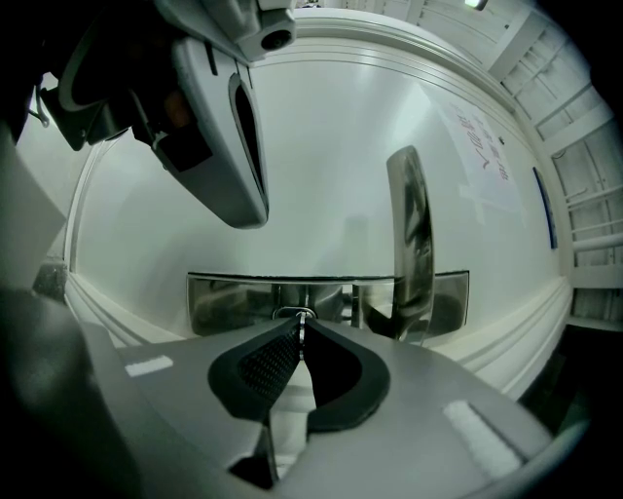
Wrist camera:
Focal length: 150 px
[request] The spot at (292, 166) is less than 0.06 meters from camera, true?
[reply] No
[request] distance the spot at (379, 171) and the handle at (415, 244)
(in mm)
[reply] 113 millimeters
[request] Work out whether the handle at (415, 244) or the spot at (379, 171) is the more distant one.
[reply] The spot at (379, 171)
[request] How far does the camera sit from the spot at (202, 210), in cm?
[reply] 14.6 centimeters
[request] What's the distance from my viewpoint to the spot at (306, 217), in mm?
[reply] 139 millimeters
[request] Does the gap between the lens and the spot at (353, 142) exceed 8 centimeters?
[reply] Yes
